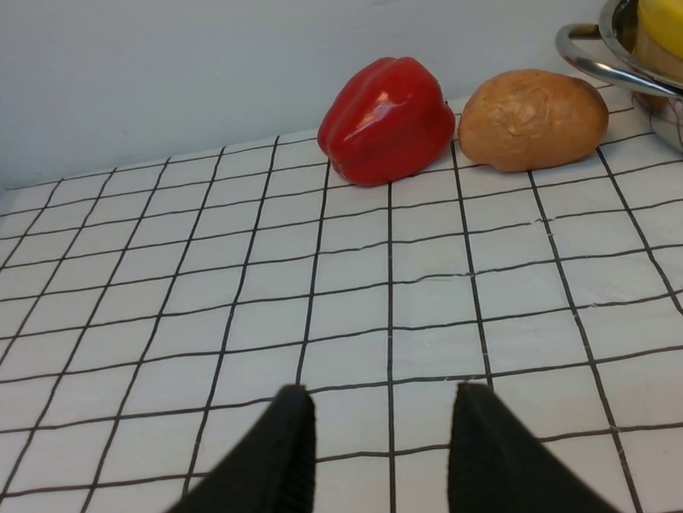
1. distance camera point (546, 143)
Reply in plain English.
The distance from the camera to point (546, 143) is 42.2 cm.
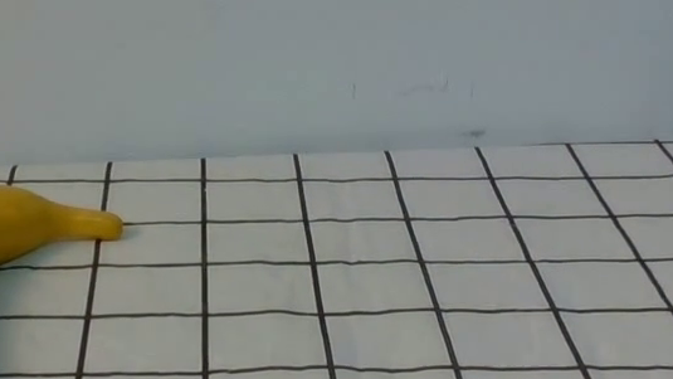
2. distance camera point (250, 254)
Reply in plain English.
The distance from the camera to point (250, 254) is 49.3 cm.
